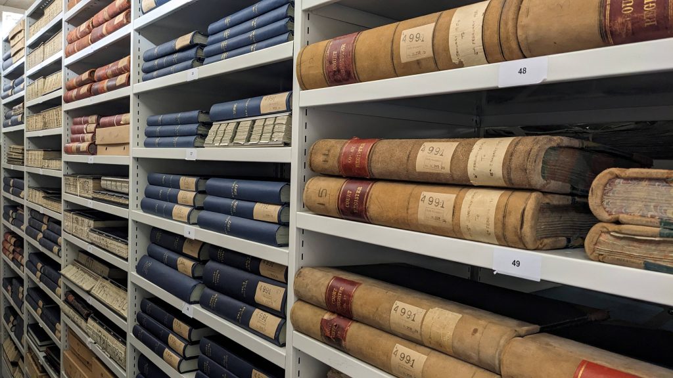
The segment joining the blue cloth-bound volume at pixel (x=245, y=228) and the white metal shelf at pixel (x=221, y=67) has a length of sixty centimetres.
Measured from the camera, the blue cloth-bound volume at pixel (x=245, y=228) is two hundred forty-four centimetres away.
